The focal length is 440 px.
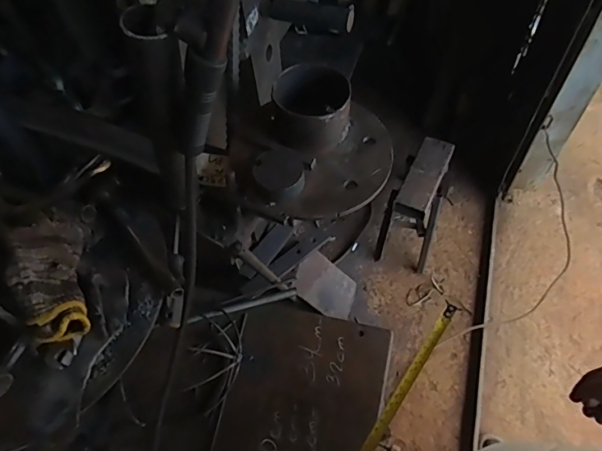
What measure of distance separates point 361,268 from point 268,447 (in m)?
0.823

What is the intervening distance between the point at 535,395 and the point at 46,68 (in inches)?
72.87

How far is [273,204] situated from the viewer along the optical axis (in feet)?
2.042

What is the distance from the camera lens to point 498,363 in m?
1.338

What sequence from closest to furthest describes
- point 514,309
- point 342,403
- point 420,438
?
point 342,403, point 420,438, point 514,309

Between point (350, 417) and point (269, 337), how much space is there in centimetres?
21.2

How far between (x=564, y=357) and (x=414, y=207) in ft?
2.207

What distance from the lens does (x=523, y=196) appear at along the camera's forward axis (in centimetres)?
162.4

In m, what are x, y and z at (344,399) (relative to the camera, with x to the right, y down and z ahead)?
(0.078, 0.314, 0.801)

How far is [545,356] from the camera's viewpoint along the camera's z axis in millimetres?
1370

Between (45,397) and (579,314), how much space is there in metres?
1.524

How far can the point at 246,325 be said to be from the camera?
2.917 feet

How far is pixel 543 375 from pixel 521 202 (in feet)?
2.034

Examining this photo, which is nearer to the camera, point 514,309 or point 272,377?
point 272,377

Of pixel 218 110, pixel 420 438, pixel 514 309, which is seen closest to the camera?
pixel 218 110

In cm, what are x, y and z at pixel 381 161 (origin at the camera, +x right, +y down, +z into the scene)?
(12.1, -9.5, 66.6)

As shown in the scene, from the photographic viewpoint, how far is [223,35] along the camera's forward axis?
1.310 feet

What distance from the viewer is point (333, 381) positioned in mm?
821

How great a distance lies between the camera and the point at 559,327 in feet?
4.651

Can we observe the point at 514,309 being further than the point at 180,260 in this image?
Yes

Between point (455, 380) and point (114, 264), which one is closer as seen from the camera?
point (114, 264)

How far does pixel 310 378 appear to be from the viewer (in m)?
0.833

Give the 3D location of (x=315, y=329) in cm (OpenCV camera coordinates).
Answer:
(2.8, 20.5, 87.7)
